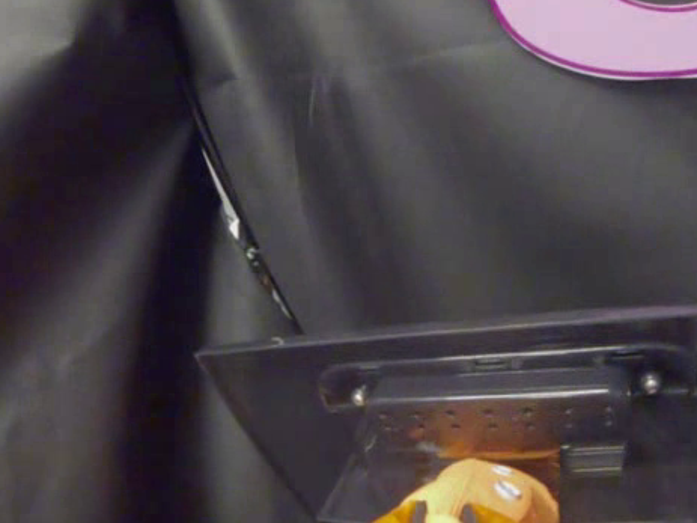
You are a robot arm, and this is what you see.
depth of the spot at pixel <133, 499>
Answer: Approx. 332 mm.
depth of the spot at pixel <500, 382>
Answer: Approx. 213 mm.
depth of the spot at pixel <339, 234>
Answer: Approx. 431 mm.
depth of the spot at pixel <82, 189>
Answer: Approx. 319 mm.
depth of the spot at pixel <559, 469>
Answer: Approx. 222 mm.
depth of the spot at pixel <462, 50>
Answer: Approx. 338 mm.
